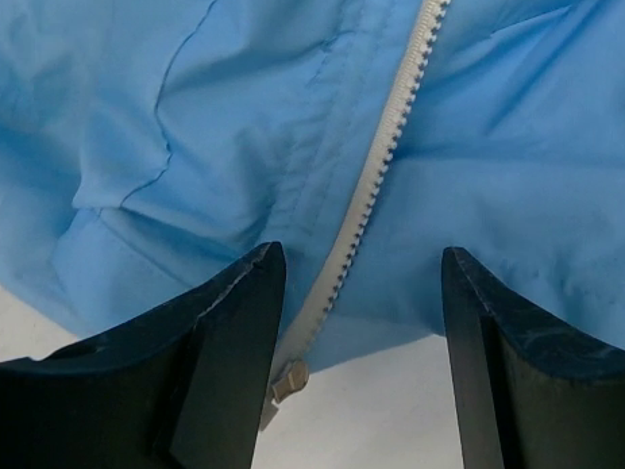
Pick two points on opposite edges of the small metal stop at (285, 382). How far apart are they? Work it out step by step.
Physical span: about 1.2 cm
Endpoints: (272, 392), (307, 368)
Span in the image = sqrt((307 - 272)^2 + (392 - 368)^2) = 42 px
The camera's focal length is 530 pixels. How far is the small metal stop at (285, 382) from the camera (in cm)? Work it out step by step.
Depth = focal length * physical span / span in the image = 530 * 1.2 / 42 = 15.1 cm
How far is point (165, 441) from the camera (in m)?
0.07
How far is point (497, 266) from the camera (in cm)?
15.7
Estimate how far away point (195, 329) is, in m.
0.09
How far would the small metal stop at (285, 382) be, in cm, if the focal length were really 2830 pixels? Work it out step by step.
Depth = focal length * physical span / span in the image = 2830 * 1.2 / 42 = 80.9 cm
